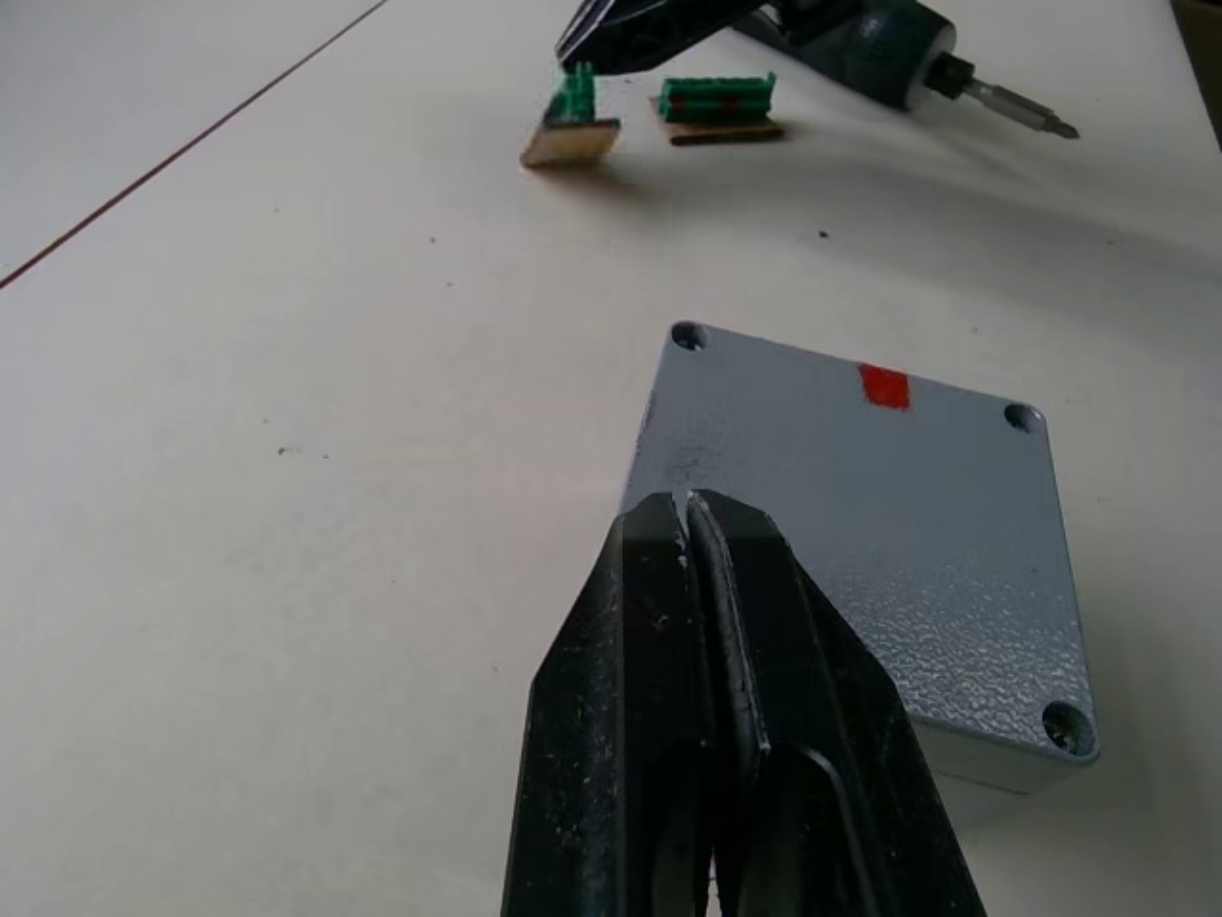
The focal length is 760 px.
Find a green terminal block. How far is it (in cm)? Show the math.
Position in the image: (732, 100)
Opposite edges: (657, 103), (769, 97)
Size in pixels = sqrt((769 - 657)^2 + (103 - 97)^2) = 112 px
Physical size: about 4.6 cm
Distance from the camera = focal length * physical size / size in pixels = 760 * 4.6 / 112 = 31.2 cm
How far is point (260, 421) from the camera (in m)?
0.19
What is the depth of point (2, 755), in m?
0.14
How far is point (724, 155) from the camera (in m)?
0.29
